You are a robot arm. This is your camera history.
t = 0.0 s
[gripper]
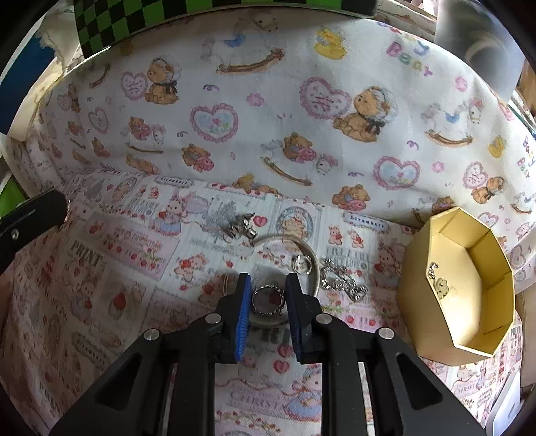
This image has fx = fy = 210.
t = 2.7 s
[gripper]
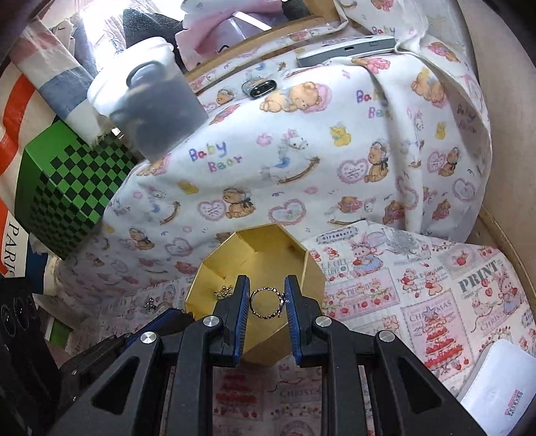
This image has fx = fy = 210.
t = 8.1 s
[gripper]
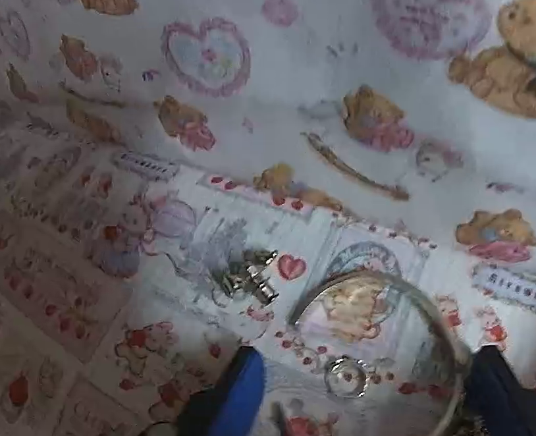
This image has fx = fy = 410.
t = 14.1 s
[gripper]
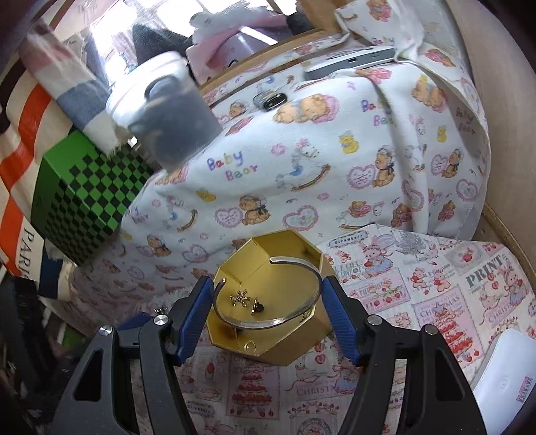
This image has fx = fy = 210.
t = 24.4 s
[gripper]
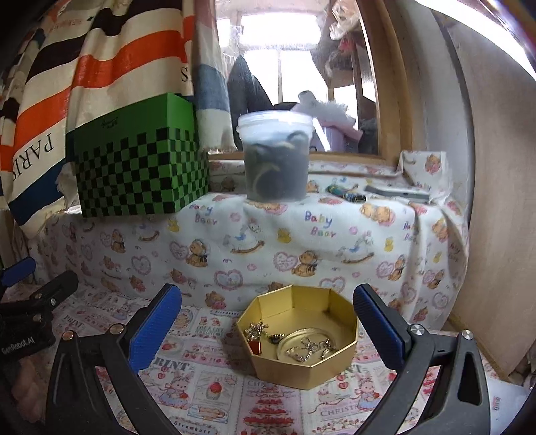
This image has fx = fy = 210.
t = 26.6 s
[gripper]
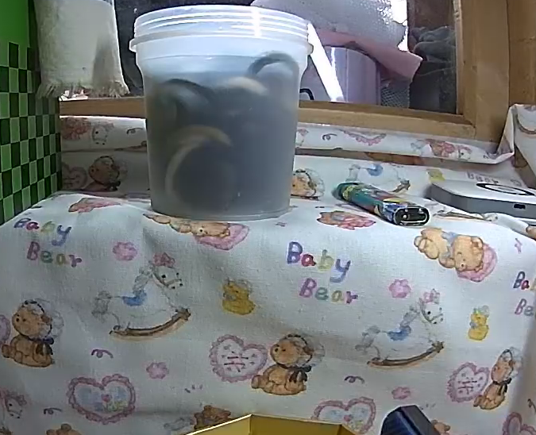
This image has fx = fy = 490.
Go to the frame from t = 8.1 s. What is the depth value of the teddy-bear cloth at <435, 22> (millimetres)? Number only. 79
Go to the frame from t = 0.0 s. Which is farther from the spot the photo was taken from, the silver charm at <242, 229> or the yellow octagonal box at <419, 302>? silver charm
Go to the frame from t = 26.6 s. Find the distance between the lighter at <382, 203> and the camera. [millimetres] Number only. 261
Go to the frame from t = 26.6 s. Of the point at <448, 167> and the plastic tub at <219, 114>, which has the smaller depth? plastic tub at <219, 114>
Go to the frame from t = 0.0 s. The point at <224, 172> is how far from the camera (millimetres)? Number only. 162
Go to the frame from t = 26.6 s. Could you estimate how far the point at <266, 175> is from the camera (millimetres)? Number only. 238
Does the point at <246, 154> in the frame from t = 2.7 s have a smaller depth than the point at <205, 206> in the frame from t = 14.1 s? yes
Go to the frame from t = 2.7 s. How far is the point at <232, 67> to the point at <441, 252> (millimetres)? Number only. 290
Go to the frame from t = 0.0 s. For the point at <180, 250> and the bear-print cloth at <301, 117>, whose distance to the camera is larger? point at <180, 250>
